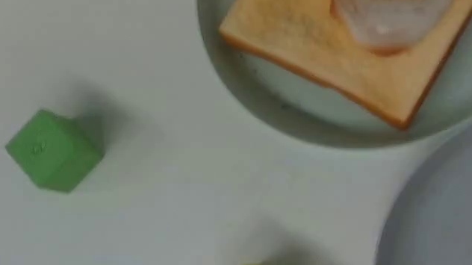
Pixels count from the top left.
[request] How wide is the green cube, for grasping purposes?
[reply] Close to 47mm.
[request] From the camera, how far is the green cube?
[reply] The green cube sits about 388mm away.
